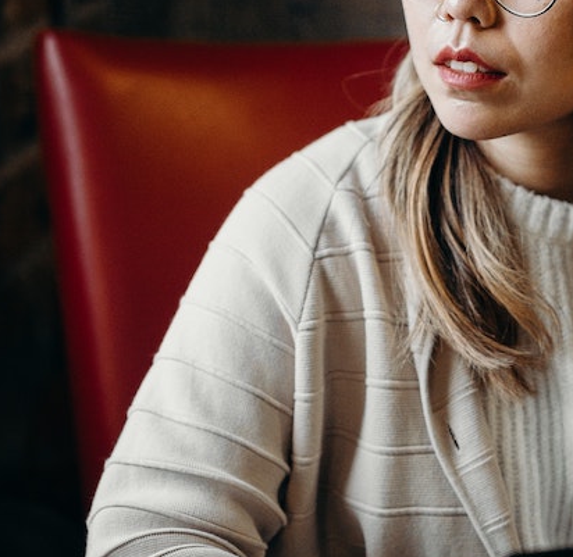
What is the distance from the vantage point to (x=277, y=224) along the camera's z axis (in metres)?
1.20

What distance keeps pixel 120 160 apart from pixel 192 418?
372 millimetres

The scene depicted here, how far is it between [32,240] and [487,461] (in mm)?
814

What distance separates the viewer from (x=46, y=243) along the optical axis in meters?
1.85

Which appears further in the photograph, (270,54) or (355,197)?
(270,54)

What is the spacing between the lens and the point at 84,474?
55.8 inches

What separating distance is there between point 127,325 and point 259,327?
257mm

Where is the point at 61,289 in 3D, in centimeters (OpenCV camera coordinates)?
(-22, 1, 141)

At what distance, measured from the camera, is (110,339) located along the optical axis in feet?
4.53

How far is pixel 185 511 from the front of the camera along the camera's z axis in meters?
1.07

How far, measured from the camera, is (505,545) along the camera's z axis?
3.85 feet

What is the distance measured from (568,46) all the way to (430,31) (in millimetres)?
110

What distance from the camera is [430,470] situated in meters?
1.19

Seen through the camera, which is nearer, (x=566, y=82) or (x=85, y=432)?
(x=566, y=82)

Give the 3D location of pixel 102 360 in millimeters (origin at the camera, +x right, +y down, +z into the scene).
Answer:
(-174, 78, 1381)

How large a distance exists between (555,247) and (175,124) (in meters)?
0.40

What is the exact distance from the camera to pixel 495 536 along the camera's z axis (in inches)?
46.1

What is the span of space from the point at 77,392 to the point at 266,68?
37cm

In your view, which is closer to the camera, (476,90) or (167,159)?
(476,90)

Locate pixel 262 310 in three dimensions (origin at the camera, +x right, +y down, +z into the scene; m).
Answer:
(-0.02, 0.03, 1.17)

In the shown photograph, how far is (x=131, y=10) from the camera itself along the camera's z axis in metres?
1.96
